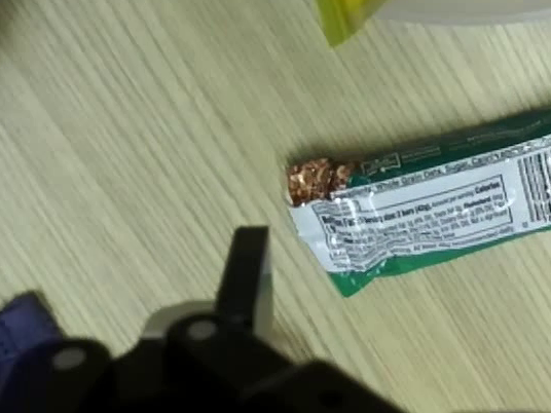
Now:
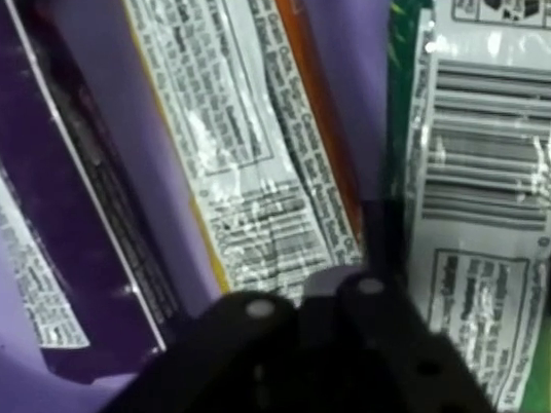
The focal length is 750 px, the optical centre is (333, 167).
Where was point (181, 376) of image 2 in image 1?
on the gripper
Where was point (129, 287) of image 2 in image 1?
out of view
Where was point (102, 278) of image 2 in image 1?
out of view
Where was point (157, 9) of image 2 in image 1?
out of view
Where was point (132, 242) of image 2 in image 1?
out of view
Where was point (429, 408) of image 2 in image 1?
on the gripper
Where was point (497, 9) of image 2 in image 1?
out of view
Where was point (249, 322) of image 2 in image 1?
on the gripper
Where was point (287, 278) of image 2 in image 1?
out of view
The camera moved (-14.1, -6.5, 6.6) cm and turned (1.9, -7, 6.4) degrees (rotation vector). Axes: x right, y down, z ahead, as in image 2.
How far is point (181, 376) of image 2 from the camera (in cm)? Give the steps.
In image 1: it moves with the camera, so can't triangulate
Depth by eye ≈ 10.3 cm
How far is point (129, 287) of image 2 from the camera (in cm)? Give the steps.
In image 1: out of view, so can't triangulate
Depth by eye ≈ 19.5 cm
